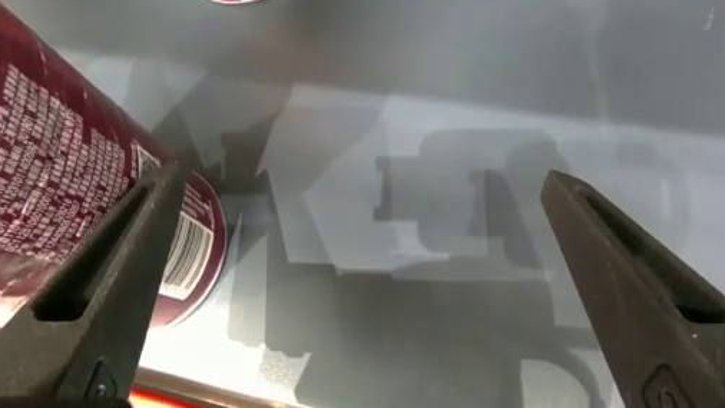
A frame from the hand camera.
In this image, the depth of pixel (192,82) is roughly 8.2 inches.
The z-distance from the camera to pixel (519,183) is 7.0 inches.
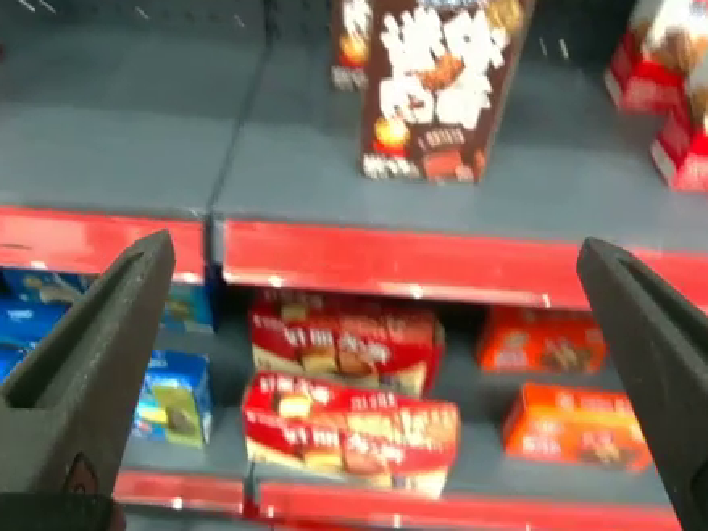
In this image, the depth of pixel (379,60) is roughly 13.0 inches.
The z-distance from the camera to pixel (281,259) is 13.9 inches.
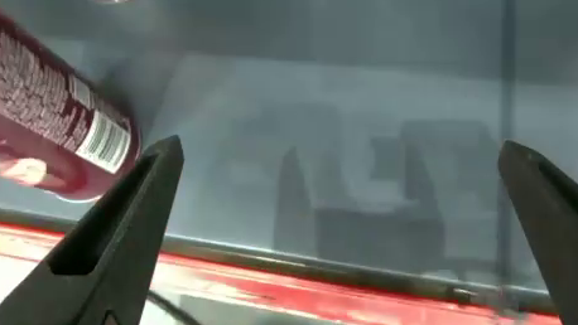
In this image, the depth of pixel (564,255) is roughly 3.4 inches.
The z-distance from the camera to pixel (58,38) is 12.3 inches.
